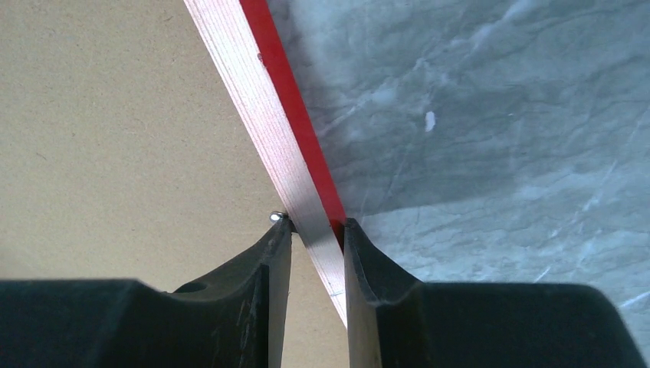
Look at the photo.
On which side, left or right, of the fingers is the wood strip seen at (276, 120)?
Answer: left
In gripper-forward terms, how far away is the wood strip seen at (276, 120) from the tips?
Answer: 1.8 centimeters
